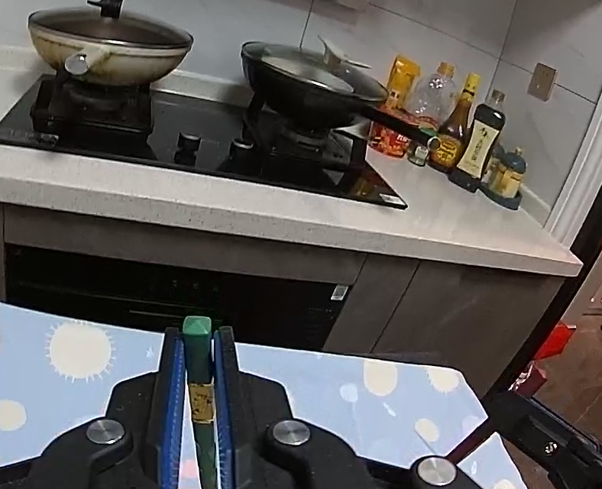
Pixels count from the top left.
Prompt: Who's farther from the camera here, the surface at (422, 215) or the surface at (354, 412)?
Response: The more distant is the surface at (422, 215).

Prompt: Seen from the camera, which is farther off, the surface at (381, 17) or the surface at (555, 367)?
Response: It would be the surface at (555, 367).

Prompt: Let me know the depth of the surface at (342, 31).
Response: The depth is 1.16 m.

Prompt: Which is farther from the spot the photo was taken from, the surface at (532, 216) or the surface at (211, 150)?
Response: The surface at (532, 216), it's more distant.

